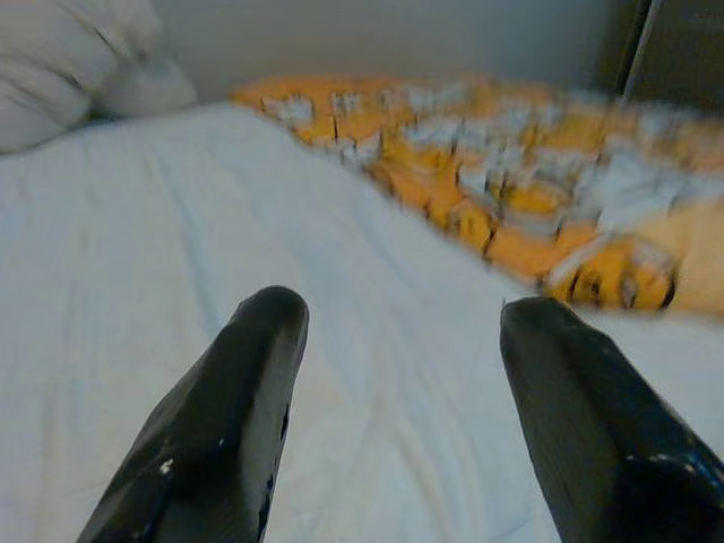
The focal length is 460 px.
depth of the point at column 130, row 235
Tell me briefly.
The point at column 130, row 235 lies at roughly 50.1 centimetres from the camera.
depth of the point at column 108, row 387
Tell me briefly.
The point at column 108, row 387 lies at roughly 32.0 centimetres from the camera.
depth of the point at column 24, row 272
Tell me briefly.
The point at column 24, row 272 lies at roughly 43.8 centimetres from the camera.
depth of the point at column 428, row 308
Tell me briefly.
The point at column 428, row 308 lies at roughly 40.0 centimetres from the camera.
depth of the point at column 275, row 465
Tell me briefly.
The point at column 275, row 465 lies at roughly 8.3 centimetres from the camera.
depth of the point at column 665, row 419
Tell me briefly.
The point at column 665, row 419 lies at roughly 6.2 centimetres from the camera.
